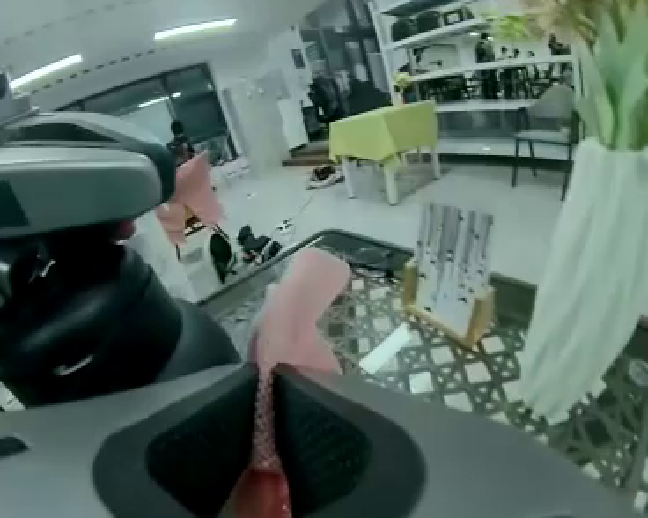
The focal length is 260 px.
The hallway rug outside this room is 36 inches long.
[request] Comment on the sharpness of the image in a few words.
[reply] Somewhat soft and blurry.
[request] Please report the distance between the lens and the small card holder located at (x=455, y=279).
[reply] About 0.9 ft.
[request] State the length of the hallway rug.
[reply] The hallway rug is 36 inches long.
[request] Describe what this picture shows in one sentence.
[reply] A robot gripper holds a piece of pink cloth over a patterned tabletop with a small wooden-ended stand and a white vase of greenery, in a bright room with a green-covered table and shelves behind.
[request] Point (x=377, y=133) and the small card holder located at (x=455, y=279): distance?
[reply] About 6.3 ft.
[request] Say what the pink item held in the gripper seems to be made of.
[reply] Soft fabric.
